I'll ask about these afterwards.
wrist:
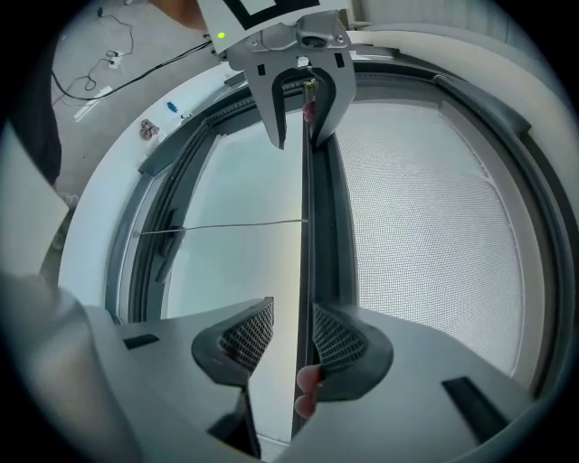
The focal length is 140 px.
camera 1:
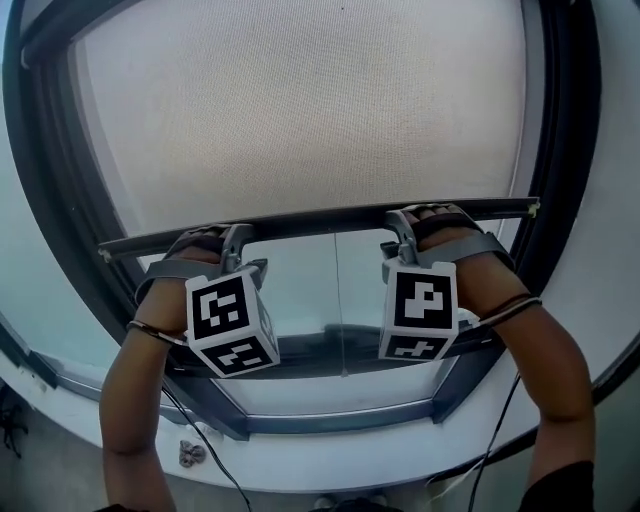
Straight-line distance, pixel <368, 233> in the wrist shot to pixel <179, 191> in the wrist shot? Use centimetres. 43.2
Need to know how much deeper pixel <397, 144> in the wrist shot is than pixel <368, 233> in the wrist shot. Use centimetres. 3.2
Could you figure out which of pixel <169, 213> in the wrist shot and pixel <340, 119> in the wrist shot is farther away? pixel <169, 213> in the wrist shot
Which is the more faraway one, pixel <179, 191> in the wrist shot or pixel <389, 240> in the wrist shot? pixel <179, 191> in the wrist shot
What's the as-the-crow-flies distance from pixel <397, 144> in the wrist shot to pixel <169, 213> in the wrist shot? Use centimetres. 53.0
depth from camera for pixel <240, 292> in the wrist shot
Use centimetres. 19.7
